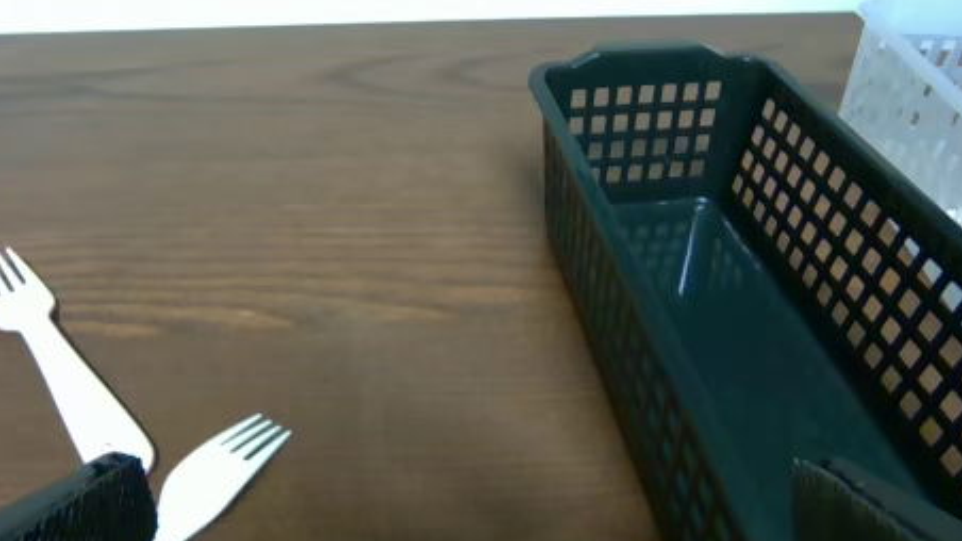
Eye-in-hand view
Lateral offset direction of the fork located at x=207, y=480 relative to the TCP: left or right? left
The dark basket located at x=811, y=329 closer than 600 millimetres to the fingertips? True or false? true
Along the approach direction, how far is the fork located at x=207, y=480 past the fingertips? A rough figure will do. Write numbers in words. one hundred twenty millimetres
